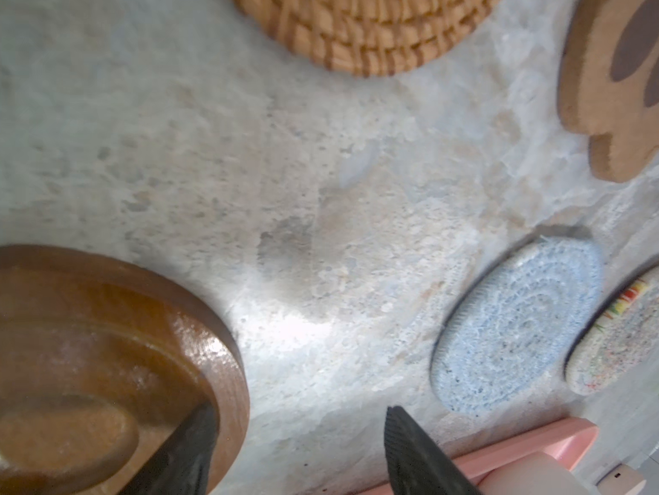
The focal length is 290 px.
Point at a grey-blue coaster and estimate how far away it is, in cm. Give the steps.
Pixel: (515, 323)
Endpoints: (436, 394), (599, 248)
Apparent size = sqrt((599 - 436)^2 + (394 - 248)^2) = 219 px
Physical size ≈ 10.7 cm
Depth = focal length * physical size / apparent size = 290 * 10.7 / 219 = 14.2 cm
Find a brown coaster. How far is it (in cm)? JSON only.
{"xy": [365, 30], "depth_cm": 6.8}
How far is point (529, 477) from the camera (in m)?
0.220
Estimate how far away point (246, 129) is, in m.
0.073
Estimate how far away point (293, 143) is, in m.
0.079
